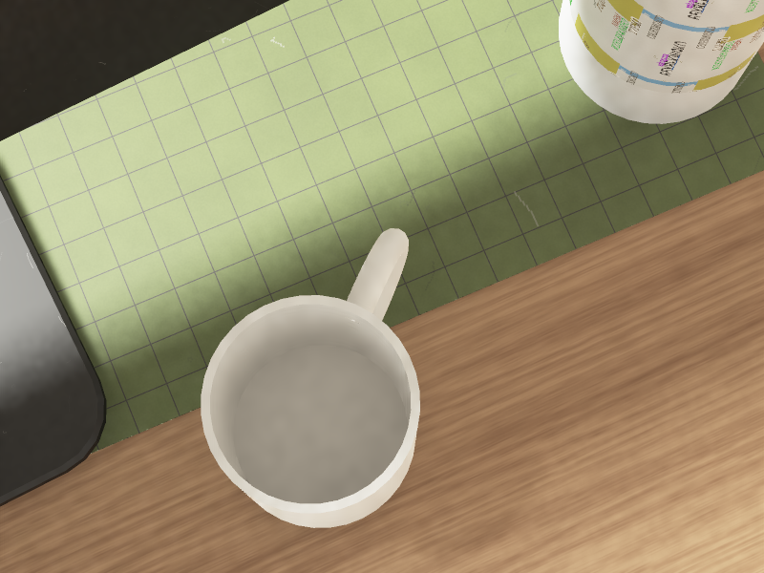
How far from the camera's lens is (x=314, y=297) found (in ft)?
1.847

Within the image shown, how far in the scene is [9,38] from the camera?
0.462 metres

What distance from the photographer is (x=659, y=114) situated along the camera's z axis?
0.654 meters

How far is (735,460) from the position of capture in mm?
643

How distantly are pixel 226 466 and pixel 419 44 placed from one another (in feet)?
0.674

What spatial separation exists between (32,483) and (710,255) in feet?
0.886

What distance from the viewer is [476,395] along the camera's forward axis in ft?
2.126

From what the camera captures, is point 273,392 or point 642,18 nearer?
point 642,18

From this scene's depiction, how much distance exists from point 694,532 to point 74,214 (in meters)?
0.265

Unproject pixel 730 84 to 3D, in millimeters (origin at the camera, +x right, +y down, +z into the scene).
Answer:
(131, -76, 645)

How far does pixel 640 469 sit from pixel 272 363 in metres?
0.144

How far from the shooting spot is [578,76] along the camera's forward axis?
26.08 inches

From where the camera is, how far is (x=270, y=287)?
65.5 cm

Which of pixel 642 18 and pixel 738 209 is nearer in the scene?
pixel 642 18

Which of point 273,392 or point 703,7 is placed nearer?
point 703,7

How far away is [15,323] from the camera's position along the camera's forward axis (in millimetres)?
642

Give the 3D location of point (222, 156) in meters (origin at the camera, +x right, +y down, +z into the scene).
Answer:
(-0.062, -0.051, 0.665)

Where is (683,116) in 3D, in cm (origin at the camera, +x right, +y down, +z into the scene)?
(11.6, -6.6, 65.9)

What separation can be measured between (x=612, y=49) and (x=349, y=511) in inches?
7.40

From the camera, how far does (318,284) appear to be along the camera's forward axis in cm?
65.5

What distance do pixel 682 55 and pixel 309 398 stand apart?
18.6 cm
